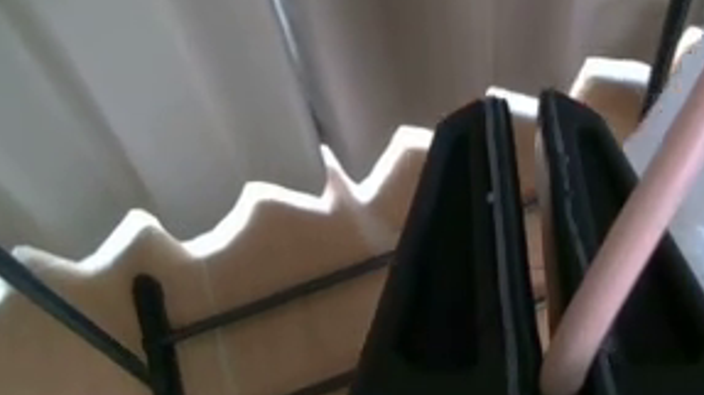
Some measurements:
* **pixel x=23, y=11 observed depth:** 90.5 centimeters
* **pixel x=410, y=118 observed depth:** 139.6 centimeters
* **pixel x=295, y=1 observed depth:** 100.2 centimeters
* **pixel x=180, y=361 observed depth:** 134.5 centimeters
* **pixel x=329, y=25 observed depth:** 107.0 centimeters
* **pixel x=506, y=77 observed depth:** 138.4 centimeters
